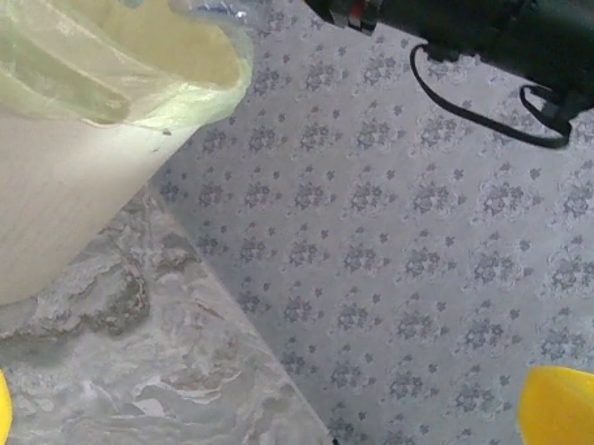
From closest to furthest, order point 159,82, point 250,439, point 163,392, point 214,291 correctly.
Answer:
point 159,82 < point 163,392 < point 250,439 < point 214,291

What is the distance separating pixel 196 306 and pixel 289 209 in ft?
0.671

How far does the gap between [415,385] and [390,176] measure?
0.286 metres

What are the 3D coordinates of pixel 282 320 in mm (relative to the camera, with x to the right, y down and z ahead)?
(-23, 150, 796)

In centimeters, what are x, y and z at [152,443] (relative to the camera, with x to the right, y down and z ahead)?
(-14.1, 21.3, 49.2)

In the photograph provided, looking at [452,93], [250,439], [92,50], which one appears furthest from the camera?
[452,93]

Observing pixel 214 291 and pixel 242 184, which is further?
pixel 242 184

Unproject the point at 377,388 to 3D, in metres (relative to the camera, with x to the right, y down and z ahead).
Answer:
(0.112, 0.233, 0.740)

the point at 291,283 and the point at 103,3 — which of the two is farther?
the point at 291,283

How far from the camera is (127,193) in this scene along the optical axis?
17.12 inches

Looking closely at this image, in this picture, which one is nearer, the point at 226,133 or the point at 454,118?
the point at 454,118

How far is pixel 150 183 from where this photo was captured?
31.15 inches

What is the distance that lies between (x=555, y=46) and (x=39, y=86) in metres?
0.278

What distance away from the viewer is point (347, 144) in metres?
0.726

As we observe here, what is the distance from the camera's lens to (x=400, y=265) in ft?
2.335

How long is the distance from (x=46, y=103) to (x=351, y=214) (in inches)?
19.39

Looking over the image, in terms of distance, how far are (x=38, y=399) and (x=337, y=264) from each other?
1.423 ft

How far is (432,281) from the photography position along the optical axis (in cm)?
69.6

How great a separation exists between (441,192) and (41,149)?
1.642ft

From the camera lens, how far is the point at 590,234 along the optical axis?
0.614 meters

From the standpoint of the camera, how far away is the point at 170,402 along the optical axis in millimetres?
540

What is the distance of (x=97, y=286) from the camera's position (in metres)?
0.570

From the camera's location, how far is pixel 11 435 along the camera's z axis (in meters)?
0.401
